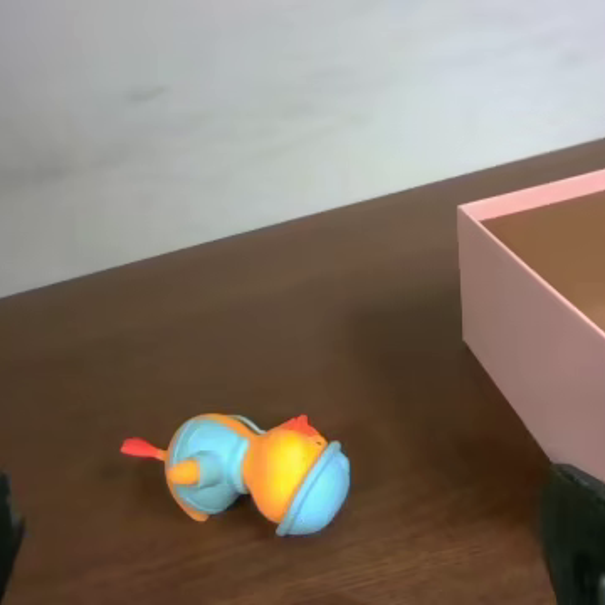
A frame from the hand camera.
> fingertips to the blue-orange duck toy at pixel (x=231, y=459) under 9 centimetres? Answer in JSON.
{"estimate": false}
